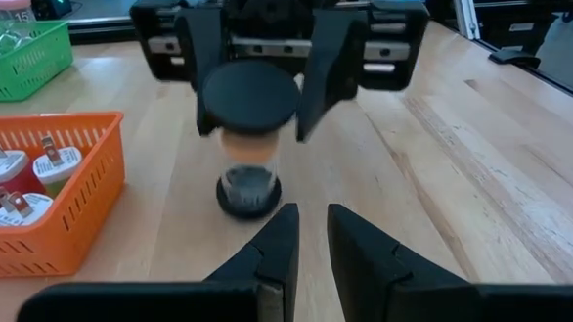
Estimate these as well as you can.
depth from camera for the spot at pixel [244, 222]
Measure in millimetres. Tell me briefly.
The camera is 219 mm from the spot at pixel [244, 222].
Depth of the spot at pixel [263, 77] from the viewer? Measure in millimetres. Tell me briefly.
It's roughly 156 mm from the lens.
What's the range from the camera to the spot at pixel [356, 64]? Measure in millimetres. Tell me briefly.
Its depth is about 186 mm.
So how far away from us is the spot at pixel [502, 164] in this picture? Measure in millimetres. Tell me briefly.
Around 260 mm.
Would you say the spot at pixel [18, 224] or the spot at pixel [74, 161] is farther from the camera? Tell me briefly.
That would be the spot at pixel [74, 161].
